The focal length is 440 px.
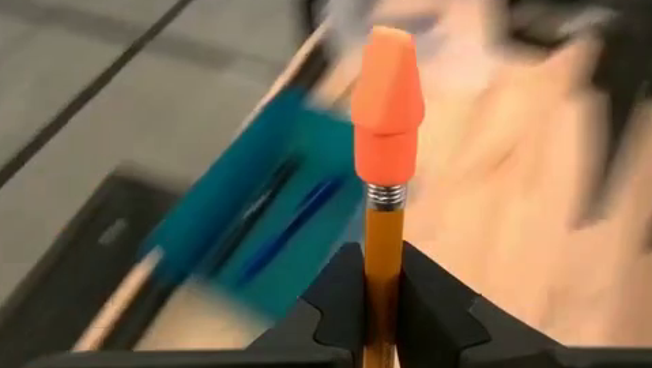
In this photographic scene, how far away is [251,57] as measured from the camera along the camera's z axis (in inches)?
68.98

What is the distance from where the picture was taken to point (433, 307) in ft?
0.23

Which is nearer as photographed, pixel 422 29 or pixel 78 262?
pixel 422 29

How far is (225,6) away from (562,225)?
194.1cm

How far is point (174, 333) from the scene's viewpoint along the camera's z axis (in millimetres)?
339

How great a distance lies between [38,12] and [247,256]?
2.35 meters

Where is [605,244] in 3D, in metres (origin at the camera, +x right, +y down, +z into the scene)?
(0.224, 0.049, 0.347)

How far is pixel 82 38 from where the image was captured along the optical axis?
1960mm

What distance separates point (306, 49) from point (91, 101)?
4.890 feet

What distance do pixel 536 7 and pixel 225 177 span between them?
0.42 m

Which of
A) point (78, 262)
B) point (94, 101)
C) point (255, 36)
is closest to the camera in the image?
point (78, 262)

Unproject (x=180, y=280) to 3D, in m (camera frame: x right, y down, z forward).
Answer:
(-0.119, 0.078, 0.361)

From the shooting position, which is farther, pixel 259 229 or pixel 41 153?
pixel 41 153

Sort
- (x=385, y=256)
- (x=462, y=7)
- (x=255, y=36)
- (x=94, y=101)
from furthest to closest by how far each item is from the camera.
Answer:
(x=255, y=36) > (x=94, y=101) > (x=462, y=7) > (x=385, y=256)

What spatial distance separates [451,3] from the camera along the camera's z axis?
0.51 metres

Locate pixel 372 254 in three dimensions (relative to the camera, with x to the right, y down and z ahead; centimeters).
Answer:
(0.9, 1.3, 8.4)

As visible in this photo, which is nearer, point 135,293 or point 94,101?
point 135,293

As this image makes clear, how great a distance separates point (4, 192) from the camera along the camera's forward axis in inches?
58.07

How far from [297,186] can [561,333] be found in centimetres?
24.4

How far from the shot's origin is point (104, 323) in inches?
13.22

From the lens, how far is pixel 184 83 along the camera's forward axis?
5.597 feet

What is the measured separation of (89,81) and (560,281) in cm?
190.2

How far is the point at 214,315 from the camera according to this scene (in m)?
0.34
